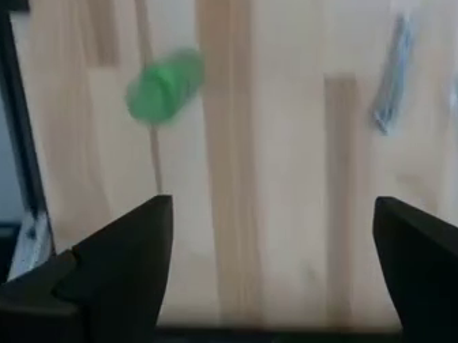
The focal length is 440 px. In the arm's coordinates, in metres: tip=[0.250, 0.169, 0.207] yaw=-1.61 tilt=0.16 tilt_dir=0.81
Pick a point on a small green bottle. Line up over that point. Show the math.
Small green bottle: at (166, 83)
Spot straight below the gripper: (285, 89)
Gap right in the image ≈ -0.063 m
Gap up in the image ≈ 0.014 m
Image right, in the arm's axes = (cos(yaw), sin(yaw)) = (cos(-1.61), sin(-1.61)) = (-0.039, -0.999)
Image up, in the arm's axes = (-sin(yaw), cos(yaw)) = (0.999, -0.039)
Move = gap right · image right + gap up · image up = -0.063 · (-0.039, -0.999) + 0.014 · (0.999, -0.039) = (0.016, 0.062) m
Target = tip + move = (0.250, 0.169) + (0.016, 0.062) = (0.266, 0.231) m
Length of the move = √(0.016² + 0.062²) = 0.064 m
Lined up before moving (within 0.02 m)? 0.064 ≥ 0.02, so no
